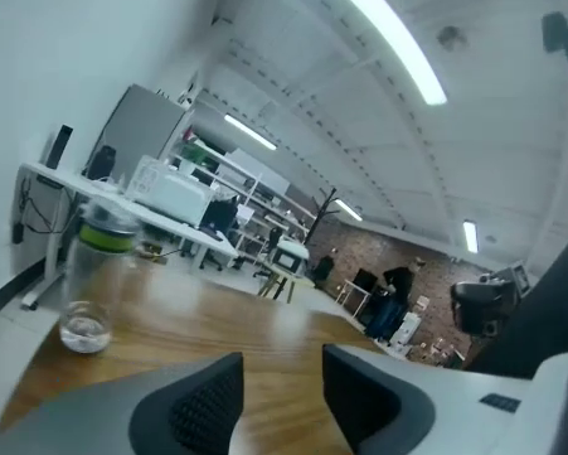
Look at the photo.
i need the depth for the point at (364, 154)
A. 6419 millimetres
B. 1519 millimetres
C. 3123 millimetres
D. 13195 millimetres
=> C
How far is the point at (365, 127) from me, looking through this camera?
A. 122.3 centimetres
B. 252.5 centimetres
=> B
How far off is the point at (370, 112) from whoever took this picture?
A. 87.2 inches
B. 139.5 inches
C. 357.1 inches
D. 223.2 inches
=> A
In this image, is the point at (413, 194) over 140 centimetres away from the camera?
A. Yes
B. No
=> A
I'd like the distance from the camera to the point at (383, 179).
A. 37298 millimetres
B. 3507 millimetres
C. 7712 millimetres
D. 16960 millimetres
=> B
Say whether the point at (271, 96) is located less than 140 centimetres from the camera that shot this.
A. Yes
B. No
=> B
